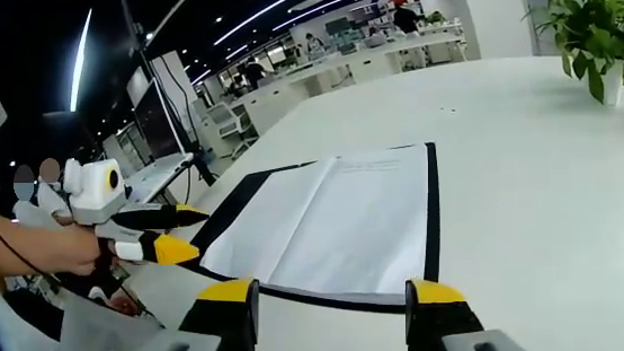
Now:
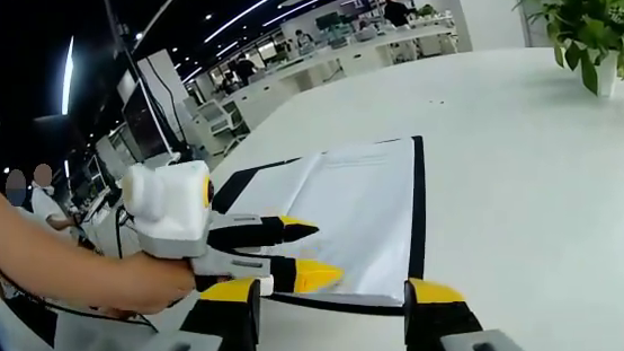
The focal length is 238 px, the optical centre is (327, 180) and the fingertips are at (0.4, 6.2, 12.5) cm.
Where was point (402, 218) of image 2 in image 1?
[417, 221]
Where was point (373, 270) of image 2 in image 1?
[391, 270]
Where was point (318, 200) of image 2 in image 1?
[333, 203]
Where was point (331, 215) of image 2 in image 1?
[347, 217]
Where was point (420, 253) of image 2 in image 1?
[435, 256]
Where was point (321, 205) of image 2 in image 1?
[337, 209]
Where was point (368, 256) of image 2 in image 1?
[385, 257]
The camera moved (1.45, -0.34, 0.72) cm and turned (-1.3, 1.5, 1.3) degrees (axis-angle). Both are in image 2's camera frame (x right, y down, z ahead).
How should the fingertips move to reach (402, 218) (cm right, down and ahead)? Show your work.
In image 1: (417, 221)
Lens distortion: small
Corrected for the turn = (417, 221) rotated by (1.3, -1.5, -1.3) degrees = (410, 213)
Parallax in x = 410 - 402 = 8 px, too small to triangulate
Estimated depth ≈ 26.5 cm
Right of the camera ≈ 8.8 cm
Down from the camera ≈ 4.4 cm
Offset = (right, down, depth) - fingertips = (8.8, 4.4, 26.5) - (0.4, 6.2, 12.5) = (8.4, -1.8, 14.0) cm
Between the fingers? no
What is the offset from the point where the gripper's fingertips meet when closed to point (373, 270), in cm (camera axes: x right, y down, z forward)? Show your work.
In image 1: (391, 270)
Lens distortion: too large to triangulate
Estimated depth ≈ 21.6 cm
Right of the camera ≈ 4.5 cm
Down from the camera ≈ 8.7 cm
Offset = (right, down, depth) - fingertips = (4.5, 8.7, 21.6) - (0.4, 6.2, 12.5) = (4.1, 2.5, 9.1) cm
Between the fingers? no
